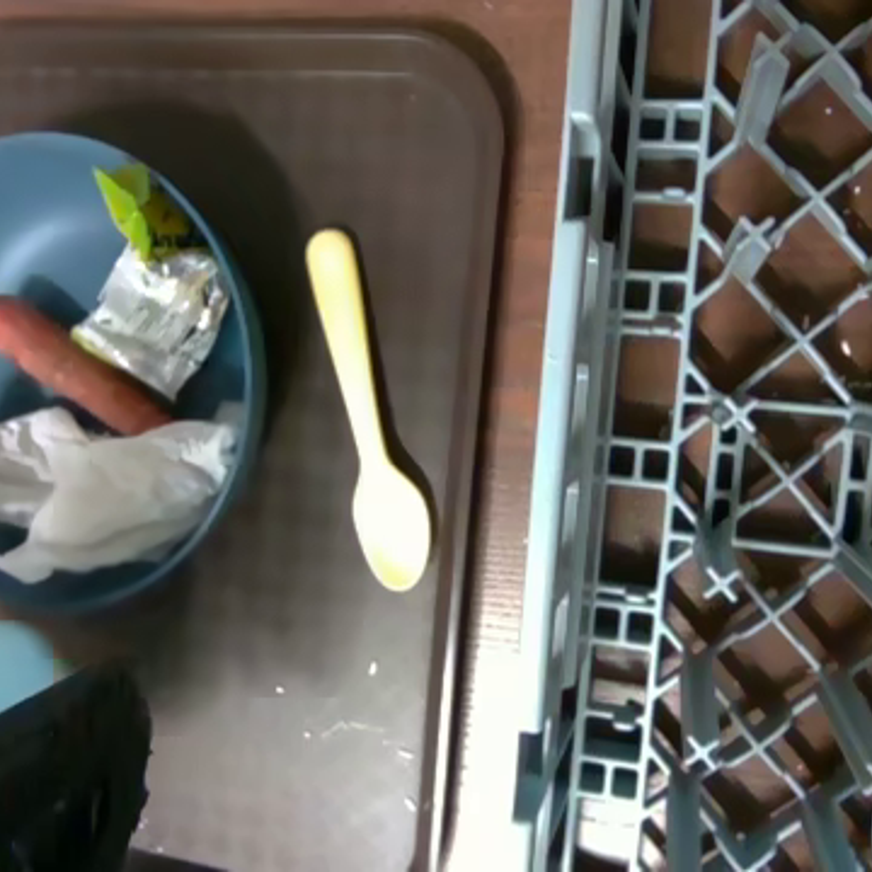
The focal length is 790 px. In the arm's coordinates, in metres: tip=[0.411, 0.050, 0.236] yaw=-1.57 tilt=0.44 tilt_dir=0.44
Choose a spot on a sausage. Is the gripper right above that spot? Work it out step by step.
Sausage: pixel (30, 340)
Spot straight below the gripper: (625, 499)
Gap right in the image: about -0.266 m
Gap up in the image: about 0.066 m
Image right, in the arm's axes = (cos(yaw), sin(yaw)) = (cos(-1.57), sin(-1.57)) = (0.001, -1.000)
Image up, in the arm's axes = (-sin(yaw), cos(yaw)) = (1.000, 0.001)
Move = gap right * image right + gap up * image up = -0.266 * (0.001, -1.000) + 0.066 * (1.000, 0.001) = (0.066, 0.266) m
Goal = tip + move = (0.411, 0.050) + (0.066, 0.266) = (0.477, 0.316) m
Length of the move = sqrt(0.066^2 + 0.266^2) = 0.274 m
Lined up (within 0.02 m)? 0.274 >= 0.02, so no
